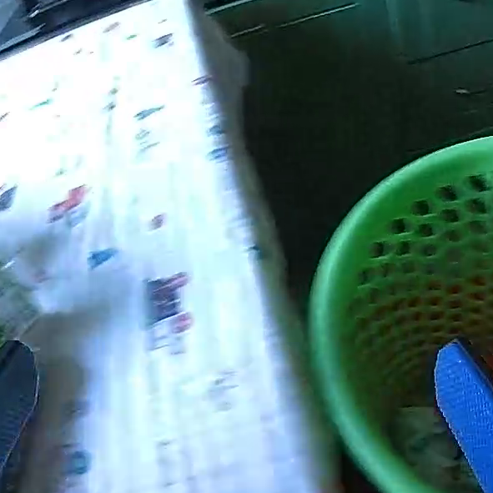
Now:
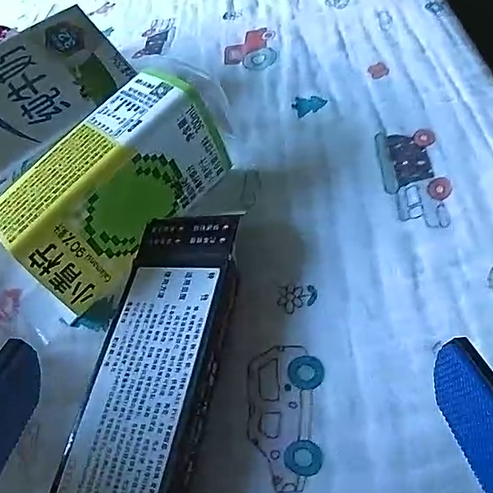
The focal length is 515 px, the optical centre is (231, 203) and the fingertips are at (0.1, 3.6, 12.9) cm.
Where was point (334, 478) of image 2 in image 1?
out of view
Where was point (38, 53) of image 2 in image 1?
out of view
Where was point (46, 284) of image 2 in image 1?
out of view
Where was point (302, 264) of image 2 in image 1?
[81, 385]
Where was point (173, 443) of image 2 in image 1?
out of view
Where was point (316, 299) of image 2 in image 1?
[89, 411]
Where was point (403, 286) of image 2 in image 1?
[145, 401]
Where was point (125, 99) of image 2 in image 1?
out of view
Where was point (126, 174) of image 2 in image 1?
out of view
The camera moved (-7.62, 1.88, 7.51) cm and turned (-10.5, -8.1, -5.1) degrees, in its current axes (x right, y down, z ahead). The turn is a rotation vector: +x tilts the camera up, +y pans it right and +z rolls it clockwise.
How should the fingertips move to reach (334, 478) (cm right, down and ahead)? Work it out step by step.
In image 1: out of view, so can't triangulate
Estimated depth ≈ 14.2 cm
Right of the camera ≈ 3.2 cm
Down from the camera ≈ 8.6 cm
Offset = (right, down, depth) - fingertips = (3.2, 8.6, 14.2) - (0.1, 3.6, 12.9) = (3.1, 5.0, 1.3) cm
If I closed now, would that point be between the fingertips? no
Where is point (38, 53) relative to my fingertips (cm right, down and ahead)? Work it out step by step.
In image 1: out of view, so can't triangulate
Estimated depth ≈ 24.1 cm
Right of the camera ≈ -9.8 cm
Down from the camera ≈ -7.6 cm
Offset = (right, down, depth) - fingertips = (-9.8, -7.6, 24.1) - (0.1, 3.6, 12.9) = (-9.9, -11.2, 11.2) cm
If I closed now, would that point be between the fingertips? no
